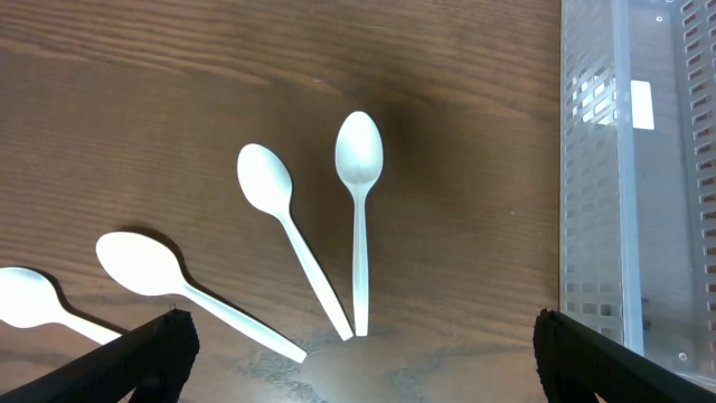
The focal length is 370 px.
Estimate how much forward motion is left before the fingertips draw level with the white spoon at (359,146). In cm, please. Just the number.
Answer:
20.4
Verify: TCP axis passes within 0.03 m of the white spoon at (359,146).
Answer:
yep
